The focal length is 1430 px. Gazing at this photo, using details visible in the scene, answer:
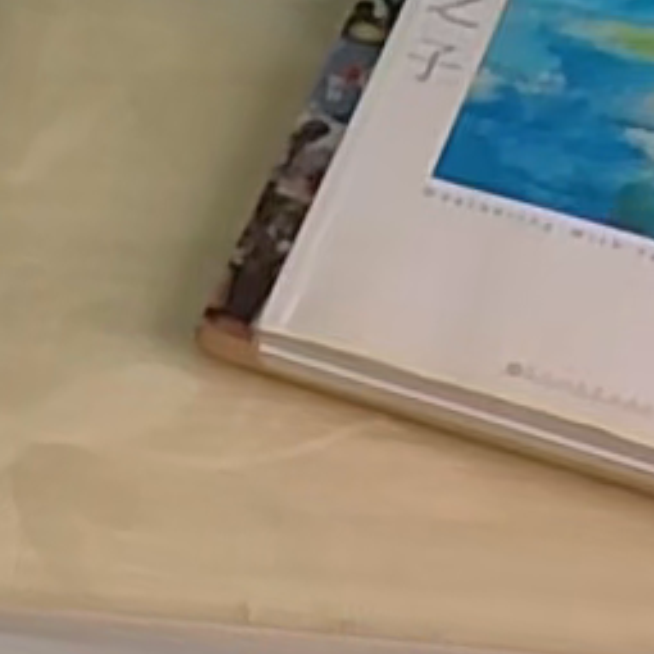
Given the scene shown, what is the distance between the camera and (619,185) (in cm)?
37.5

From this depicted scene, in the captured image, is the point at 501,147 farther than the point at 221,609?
Yes

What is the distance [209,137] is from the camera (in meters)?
0.423

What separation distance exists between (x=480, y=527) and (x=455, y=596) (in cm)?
2.0

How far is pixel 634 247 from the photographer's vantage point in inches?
14.33

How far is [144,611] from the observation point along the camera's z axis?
339mm

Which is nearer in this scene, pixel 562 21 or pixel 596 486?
pixel 596 486

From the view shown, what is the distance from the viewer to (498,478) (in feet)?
1.194

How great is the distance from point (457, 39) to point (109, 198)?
106mm

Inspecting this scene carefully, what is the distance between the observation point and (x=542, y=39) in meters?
0.402

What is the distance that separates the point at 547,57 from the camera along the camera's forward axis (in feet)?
1.309

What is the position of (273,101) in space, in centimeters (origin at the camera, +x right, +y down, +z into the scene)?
(-1.6, -6.7, 43.0)

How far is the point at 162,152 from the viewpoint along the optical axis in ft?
1.378

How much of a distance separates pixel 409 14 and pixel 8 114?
120mm

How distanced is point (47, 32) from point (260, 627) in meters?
0.207

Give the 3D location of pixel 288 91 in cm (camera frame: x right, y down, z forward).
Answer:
(-1.2, -7.0, 43.2)

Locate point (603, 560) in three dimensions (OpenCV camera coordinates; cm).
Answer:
(6.7, 5.7, 35.3)

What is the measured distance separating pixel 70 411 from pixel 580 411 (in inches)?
5.15

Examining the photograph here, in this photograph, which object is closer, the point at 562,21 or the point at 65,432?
the point at 65,432

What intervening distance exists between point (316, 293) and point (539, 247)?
57 mm

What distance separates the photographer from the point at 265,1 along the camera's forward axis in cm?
45.3
